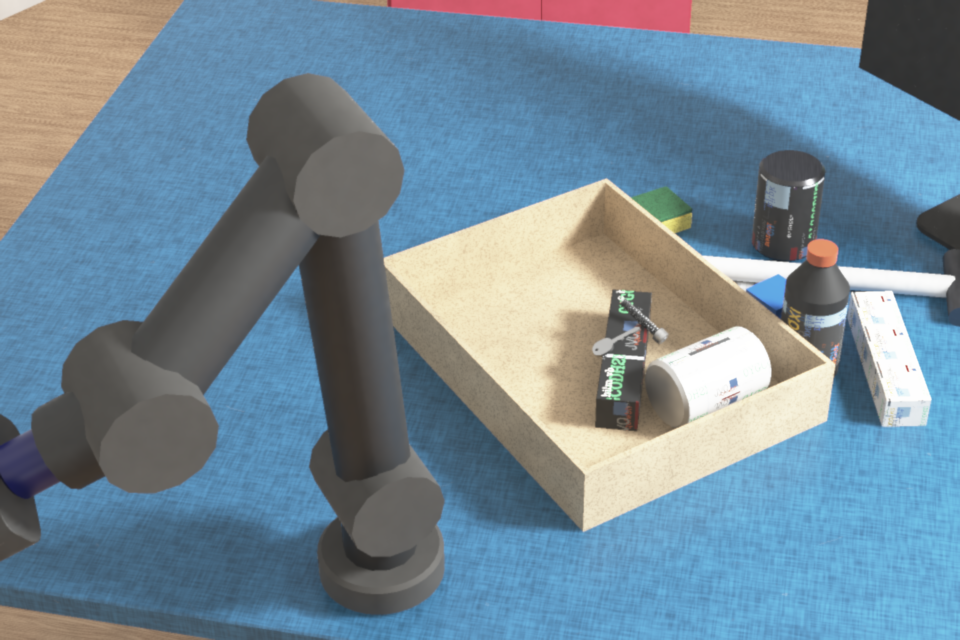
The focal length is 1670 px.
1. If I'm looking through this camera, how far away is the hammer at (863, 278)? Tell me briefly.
Relative to the camera, the hammer at (863, 278) sits at a depth of 1.86 m.
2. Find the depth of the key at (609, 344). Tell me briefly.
The distance from the camera to the key at (609, 344) is 1.73 m.
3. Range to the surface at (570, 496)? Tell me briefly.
The distance between the lens and the surface at (570, 496) is 1.58 m.
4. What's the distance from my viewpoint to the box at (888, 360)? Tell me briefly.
The box at (888, 360) lies at roughly 1.72 m from the camera.
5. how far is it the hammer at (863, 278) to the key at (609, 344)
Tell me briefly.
A string stretched from the hammer at (863, 278) to the key at (609, 344) would measure 0.33 m.
